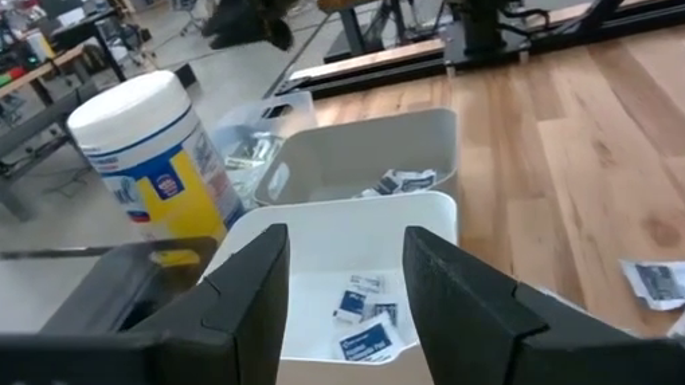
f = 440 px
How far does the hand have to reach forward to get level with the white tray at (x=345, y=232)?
Approx. 24.6 cm
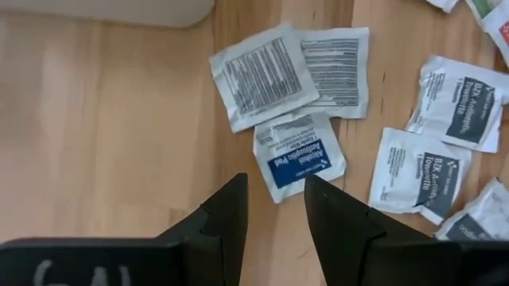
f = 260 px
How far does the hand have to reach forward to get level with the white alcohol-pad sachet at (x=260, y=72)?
Approx. 6.6 cm
